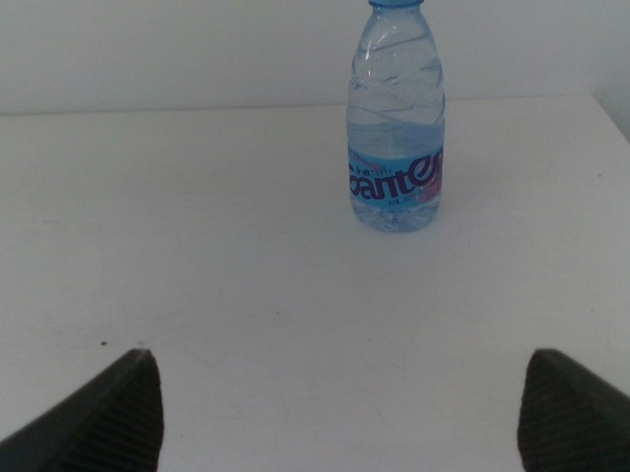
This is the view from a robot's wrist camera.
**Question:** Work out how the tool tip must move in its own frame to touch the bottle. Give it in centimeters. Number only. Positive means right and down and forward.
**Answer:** [4.3, -2.8, 26.2]

